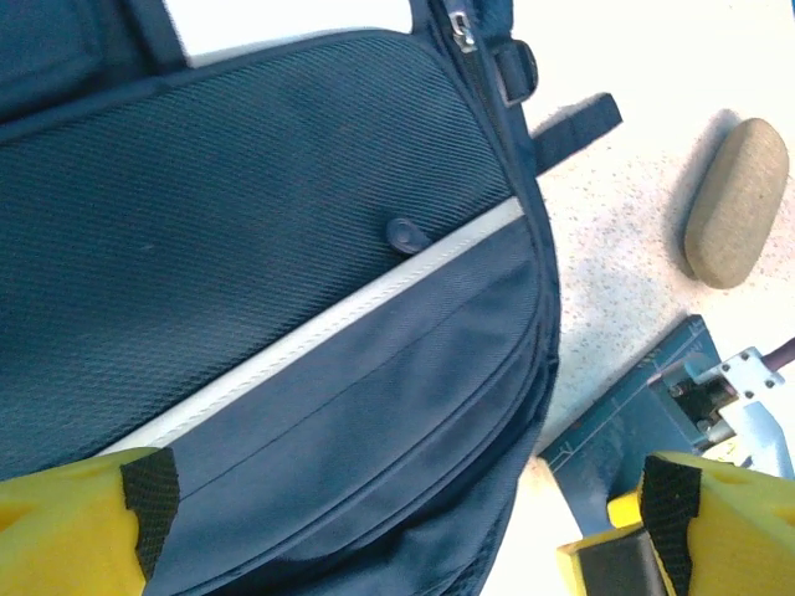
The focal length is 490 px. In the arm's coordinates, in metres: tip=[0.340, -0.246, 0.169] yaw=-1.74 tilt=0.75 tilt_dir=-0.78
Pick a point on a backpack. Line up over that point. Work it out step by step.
Backpack: at (277, 261)
Spot straight below the gripper: (287, 420)
Offset right in the image ≈ -0.005 m
Offset up in the image ≈ 0.057 m
Image right, in the arm's axes = (cos(yaw), sin(yaw)) = (cos(-1.74), sin(-1.74)) = (-0.168, -0.986)
Image up, in the arm's axes = (-sin(yaw), cos(yaw)) = (0.986, -0.168)
Move = offset right · image right + offset up · image up = -0.005 · (-0.168, -0.986) + 0.057 · (0.986, -0.168) = (0.057, -0.005) m
Target = tip + move = (0.340, -0.246) + (0.057, -0.005) = (0.397, -0.251) m
Length of the move = √(0.057² + (-0.005)²) = 0.057 m
Lined up already (within 0.02 m)? 0.057 ≥ 0.02, so no
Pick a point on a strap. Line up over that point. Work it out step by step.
Strap: at (567, 137)
Spot straight below the gripper: (287, 420)
Offset right in the image ≈ 0.199 m
Offset up in the image ≈ 0.170 m
Image right, in the arm's axes = (cos(yaw), sin(yaw)) = (cos(-1.74), sin(-1.74)) = (-0.168, -0.986)
Image up, in the arm's axes = (-sin(yaw), cos(yaw)) = (0.986, -0.168)
Move = offset right · image right + offset up · image up = 0.199 · (-0.168, -0.986) + 0.170 · (0.986, -0.168) = (0.134, -0.225) m
Target = tip + move = (0.340, -0.246) + (0.134, -0.225) = (0.474, -0.471) m
Length of the move = √(0.134² + (-0.225)²) = 0.262 m
Lined up already (within 0.02 m)? 0.262 ≥ 0.02, so no
